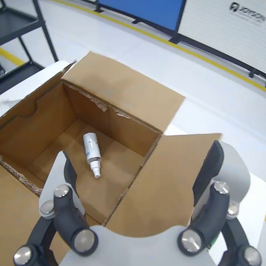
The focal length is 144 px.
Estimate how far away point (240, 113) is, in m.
1.483
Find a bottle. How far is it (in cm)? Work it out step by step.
Pixel: (92, 152)
Edges: (89, 132), (97, 178)
Span in the image = sqrt((97 - 89)**2 + (178 - 132)**2) = 47 px
Physical span ~ 13.1 cm
Depth = focal length * physical span / span in the image = 144 * 13.1 / 47 = 40.1 cm
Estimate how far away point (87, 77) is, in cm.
36.2
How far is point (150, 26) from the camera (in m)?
2.148
